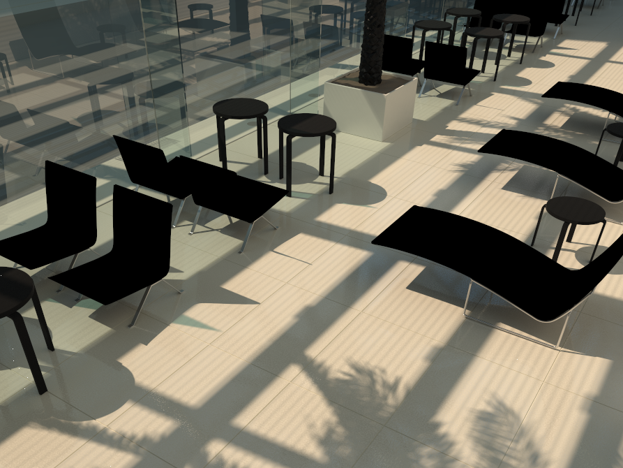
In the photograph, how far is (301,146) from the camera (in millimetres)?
8872

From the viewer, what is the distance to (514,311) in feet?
18.1

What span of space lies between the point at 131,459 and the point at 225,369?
107 cm

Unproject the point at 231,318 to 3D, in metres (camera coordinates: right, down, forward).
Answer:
(-0.70, 0.74, 5.31)

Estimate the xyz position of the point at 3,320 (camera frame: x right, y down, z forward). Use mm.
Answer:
(-2679, 745, 5202)

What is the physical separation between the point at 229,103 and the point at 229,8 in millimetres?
1222

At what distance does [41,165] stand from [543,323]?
16.8ft

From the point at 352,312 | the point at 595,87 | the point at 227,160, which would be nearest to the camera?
the point at 352,312

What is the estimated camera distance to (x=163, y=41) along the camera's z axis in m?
7.04

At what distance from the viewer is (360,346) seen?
502cm

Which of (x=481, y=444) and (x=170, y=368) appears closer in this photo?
(x=481, y=444)

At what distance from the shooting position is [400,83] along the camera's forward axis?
9.34m

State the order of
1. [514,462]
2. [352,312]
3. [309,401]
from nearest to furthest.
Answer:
[514,462] < [309,401] < [352,312]

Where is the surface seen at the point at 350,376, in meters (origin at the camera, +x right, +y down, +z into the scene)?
(0.31, 1.11, 4.69)

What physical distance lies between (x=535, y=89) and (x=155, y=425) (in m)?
9.66

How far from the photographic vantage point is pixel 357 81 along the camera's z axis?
943 centimetres

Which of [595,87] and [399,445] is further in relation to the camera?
[595,87]

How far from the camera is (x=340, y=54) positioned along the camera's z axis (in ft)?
35.6

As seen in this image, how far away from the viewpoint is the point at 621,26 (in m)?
16.1

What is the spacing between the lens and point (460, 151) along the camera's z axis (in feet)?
29.0

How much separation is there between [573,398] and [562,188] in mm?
3912

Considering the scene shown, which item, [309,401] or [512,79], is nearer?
[309,401]

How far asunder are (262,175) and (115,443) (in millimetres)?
4575
